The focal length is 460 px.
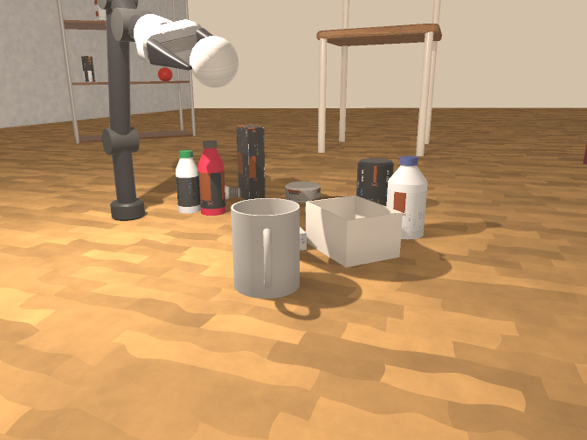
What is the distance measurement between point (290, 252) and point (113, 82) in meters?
0.522

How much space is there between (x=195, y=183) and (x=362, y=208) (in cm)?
37.7

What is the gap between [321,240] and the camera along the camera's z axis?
755mm

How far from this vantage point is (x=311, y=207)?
77.0cm

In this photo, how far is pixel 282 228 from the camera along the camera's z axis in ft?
1.878

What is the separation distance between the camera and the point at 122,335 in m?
0.500

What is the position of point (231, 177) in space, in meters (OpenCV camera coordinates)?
(-0.189, -0.129, 1.373)

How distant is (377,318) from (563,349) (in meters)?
0.187

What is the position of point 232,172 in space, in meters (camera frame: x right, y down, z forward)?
(-0.195, -0.153, 1.456)

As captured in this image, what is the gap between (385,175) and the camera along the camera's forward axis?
949 mm

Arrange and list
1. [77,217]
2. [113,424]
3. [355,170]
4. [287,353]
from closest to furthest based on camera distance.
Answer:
[113,424] < [287,353] < [77,217] < [355,170]

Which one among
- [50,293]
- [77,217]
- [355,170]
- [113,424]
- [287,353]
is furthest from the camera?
[355,170]

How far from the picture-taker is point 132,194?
3.076 feet

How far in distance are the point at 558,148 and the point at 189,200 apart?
1.588 m

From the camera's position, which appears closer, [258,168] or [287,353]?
[287,353]

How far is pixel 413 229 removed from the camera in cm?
81.8

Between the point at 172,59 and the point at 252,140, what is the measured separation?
1.392 ft

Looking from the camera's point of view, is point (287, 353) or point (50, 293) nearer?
point (287, 353)

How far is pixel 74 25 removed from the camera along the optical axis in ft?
7.389

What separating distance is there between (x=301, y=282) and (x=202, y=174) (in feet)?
1.348

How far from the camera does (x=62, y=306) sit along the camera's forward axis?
1.849ft

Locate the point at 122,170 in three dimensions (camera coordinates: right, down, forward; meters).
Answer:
(-0.350, -0.102, 0.914)

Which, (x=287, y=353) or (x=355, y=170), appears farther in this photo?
(x=355, y=170)
